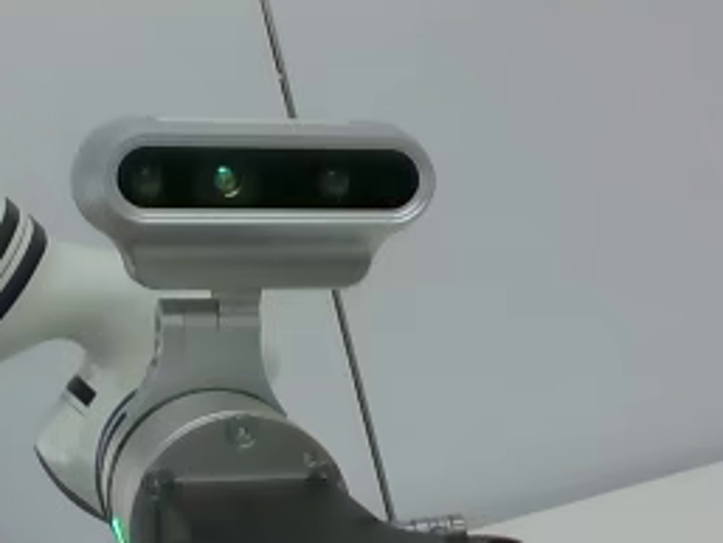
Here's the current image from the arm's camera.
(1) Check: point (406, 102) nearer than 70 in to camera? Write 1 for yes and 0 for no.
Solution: 1
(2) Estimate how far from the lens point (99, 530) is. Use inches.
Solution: ~34.9 in.
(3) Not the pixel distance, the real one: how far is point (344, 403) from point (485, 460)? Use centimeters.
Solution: ~8.3 cm.
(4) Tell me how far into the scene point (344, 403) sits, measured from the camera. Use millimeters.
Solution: ~906 mm.
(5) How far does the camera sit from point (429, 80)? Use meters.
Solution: ~0.898 m.
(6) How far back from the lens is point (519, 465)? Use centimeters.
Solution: ~92.3 cm.
